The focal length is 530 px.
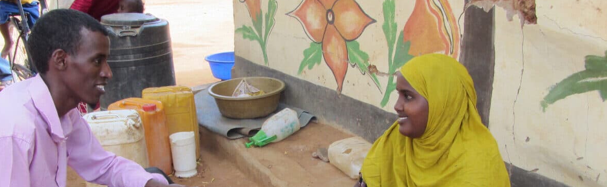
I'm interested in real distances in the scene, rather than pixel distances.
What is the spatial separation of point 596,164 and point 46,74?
7.16 ft

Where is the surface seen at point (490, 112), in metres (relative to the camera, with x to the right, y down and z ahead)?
(0.95, 0.10, 2.72)

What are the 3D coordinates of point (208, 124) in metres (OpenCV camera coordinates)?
(-0.76, 0.25, 4.29)

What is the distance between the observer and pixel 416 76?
1.93 meters

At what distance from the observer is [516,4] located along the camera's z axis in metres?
2.45

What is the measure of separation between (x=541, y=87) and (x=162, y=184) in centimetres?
172

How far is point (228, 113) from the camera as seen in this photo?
167 inches

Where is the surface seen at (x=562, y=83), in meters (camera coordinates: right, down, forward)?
(1.12, -0.04, 2.31)

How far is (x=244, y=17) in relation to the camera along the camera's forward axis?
503 centimetres

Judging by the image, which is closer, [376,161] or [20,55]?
[376,161]

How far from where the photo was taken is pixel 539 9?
2357 millimetres

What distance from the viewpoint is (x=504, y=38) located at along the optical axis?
8.34 ft

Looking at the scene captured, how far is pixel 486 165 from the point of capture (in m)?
1.91

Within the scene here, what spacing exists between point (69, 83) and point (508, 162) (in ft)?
6.69

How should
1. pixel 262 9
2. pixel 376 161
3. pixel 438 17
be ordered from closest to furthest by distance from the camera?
pixel 376 161, pixel 438 17, pixel 262 9

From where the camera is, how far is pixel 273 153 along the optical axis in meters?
3.73

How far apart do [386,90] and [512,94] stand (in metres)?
0.97

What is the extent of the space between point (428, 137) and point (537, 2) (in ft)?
2.88

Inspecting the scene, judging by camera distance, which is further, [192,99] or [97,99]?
[192,99]

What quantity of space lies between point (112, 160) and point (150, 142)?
53.3 inches

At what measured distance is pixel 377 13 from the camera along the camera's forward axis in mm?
3391

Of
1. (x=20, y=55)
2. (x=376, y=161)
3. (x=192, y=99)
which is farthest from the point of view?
(x=20, y=55)
